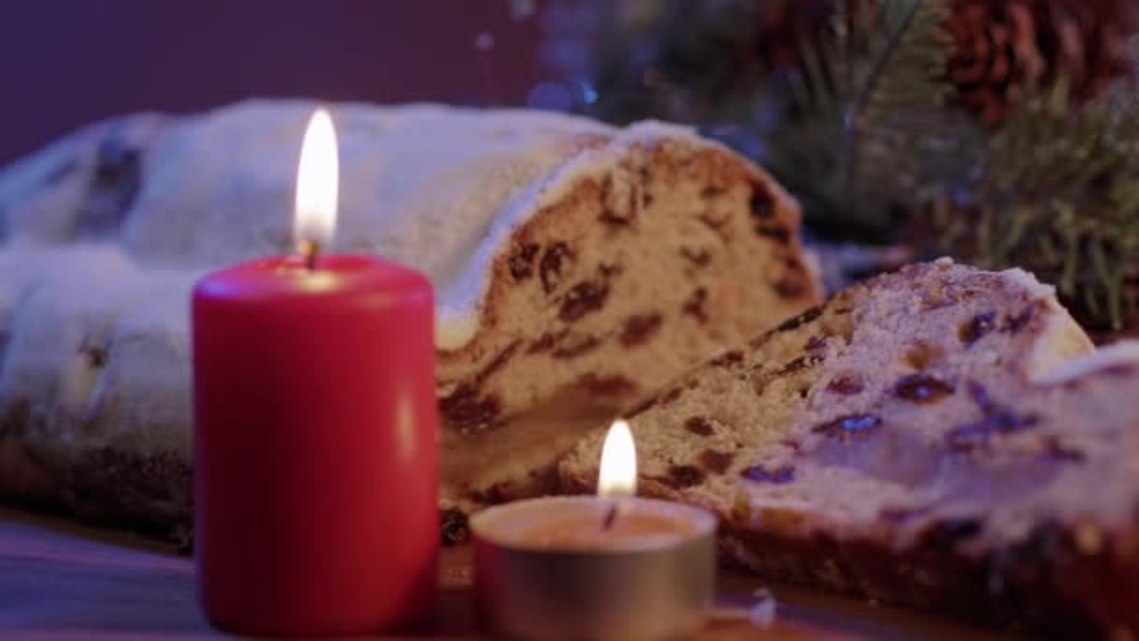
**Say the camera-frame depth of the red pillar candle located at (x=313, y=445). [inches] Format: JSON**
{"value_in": 13.0}

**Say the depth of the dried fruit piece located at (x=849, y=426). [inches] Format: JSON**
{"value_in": 14.6}

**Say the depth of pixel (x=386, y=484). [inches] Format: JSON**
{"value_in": 13.2}

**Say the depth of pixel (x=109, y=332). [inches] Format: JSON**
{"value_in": 16.9}

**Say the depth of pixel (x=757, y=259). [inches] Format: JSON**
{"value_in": 18.4}

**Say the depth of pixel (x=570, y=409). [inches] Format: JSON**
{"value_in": 17.2}

